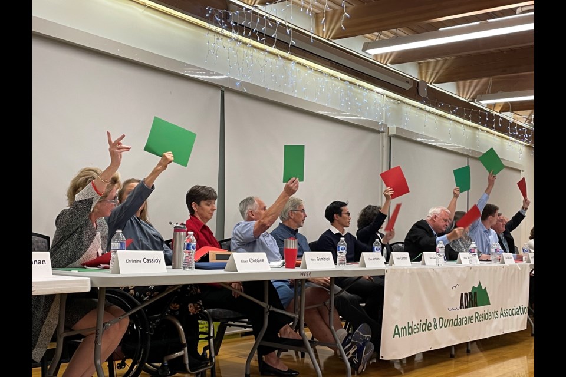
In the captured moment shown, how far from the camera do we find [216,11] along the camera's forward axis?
457 cm

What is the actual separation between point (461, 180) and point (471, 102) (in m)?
4.28

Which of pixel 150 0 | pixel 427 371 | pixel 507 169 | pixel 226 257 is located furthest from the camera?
pixel 507 169

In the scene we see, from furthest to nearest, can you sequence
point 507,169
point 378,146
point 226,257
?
point 507,169 > point 378,146 > point 226,257

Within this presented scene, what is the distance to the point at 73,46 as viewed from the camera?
3.86m

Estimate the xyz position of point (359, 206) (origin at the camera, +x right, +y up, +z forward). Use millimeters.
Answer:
(884, -207, 6605)

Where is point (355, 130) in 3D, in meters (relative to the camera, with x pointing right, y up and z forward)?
(0.83, 0.67, 6.62)

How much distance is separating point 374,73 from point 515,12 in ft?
5.00

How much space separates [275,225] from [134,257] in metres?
3.38

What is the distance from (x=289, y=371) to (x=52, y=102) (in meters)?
2.26

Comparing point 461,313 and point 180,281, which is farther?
point 461,313

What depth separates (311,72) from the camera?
19.9 ft

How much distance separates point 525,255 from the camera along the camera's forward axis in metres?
5.18

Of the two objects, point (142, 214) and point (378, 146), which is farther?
point (378, 146)

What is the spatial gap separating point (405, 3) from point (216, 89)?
1.76 metres

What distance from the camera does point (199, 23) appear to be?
4.82 metres

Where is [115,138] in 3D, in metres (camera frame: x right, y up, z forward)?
(-1.19, 0.35, 4.07)

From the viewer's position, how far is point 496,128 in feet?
29.6

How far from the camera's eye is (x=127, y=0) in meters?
4.29

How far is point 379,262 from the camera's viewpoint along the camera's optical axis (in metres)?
3.39

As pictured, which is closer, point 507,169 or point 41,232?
point 41,232

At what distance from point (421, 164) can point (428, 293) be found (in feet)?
14.4

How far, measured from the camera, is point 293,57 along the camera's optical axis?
5.70 m
